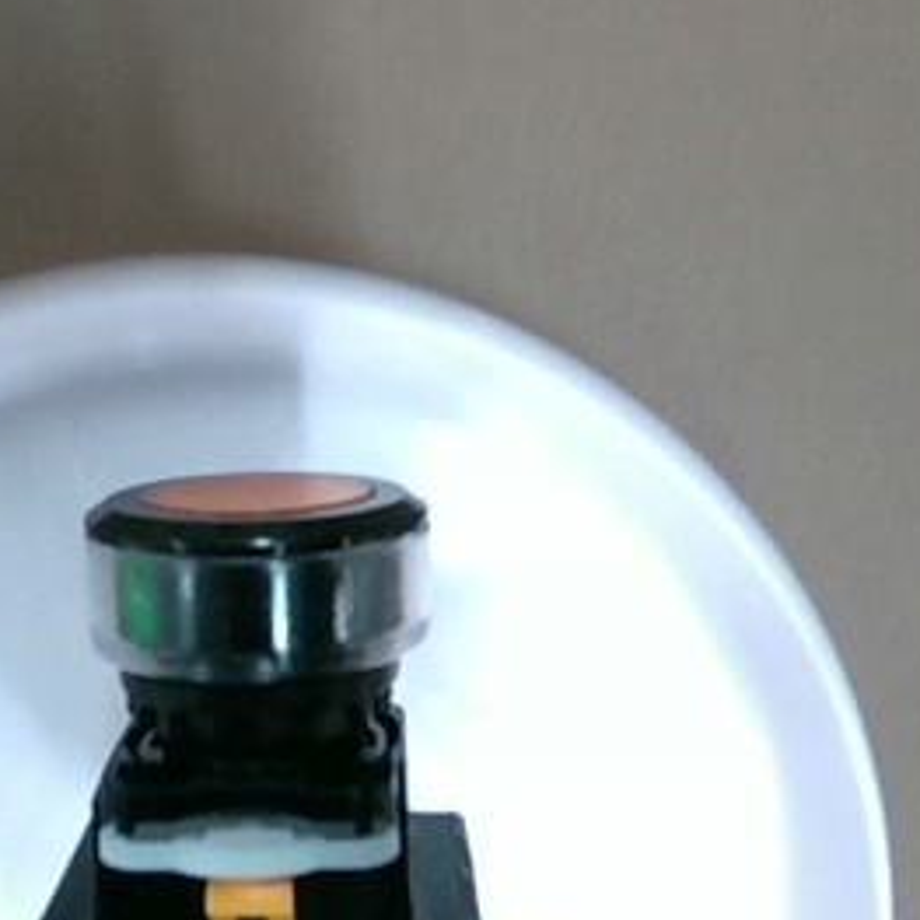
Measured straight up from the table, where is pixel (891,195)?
0 mm
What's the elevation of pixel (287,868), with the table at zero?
70 mm
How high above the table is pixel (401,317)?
16 mm
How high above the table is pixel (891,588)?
0 mm
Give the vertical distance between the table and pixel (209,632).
65 mm
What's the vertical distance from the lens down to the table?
189 mm
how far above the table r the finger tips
30 mm
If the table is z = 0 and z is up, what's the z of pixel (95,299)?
18 mm
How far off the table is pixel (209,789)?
65 mm
